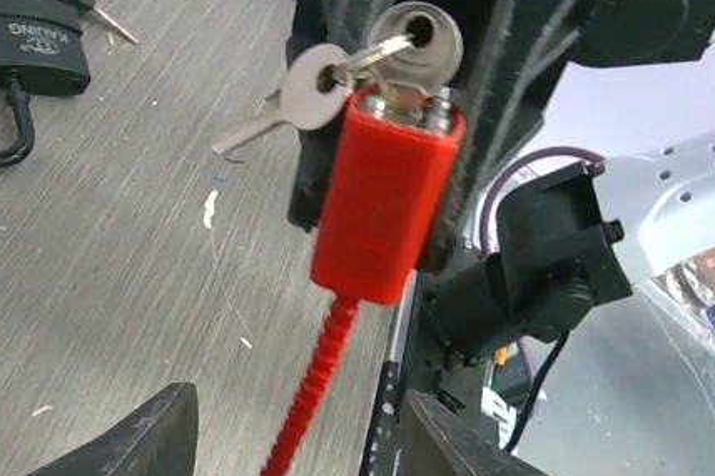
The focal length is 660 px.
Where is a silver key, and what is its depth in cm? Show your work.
Pixel: (426, 64)
Edge pixels: (401, 85), (430, 3)
Size in pixels = √((430 - 401)² + (85 - 3)²) = 87 px
Real size ≈ 1.4 cm
Distance = focal length · real size / size in pixels = 660 · 1.4 / 87 = 10.6 cm
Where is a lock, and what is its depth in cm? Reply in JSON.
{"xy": [29, 34], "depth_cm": 34.9}
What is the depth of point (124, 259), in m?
0.357
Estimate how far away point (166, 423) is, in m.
0.115
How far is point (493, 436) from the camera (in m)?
0.478
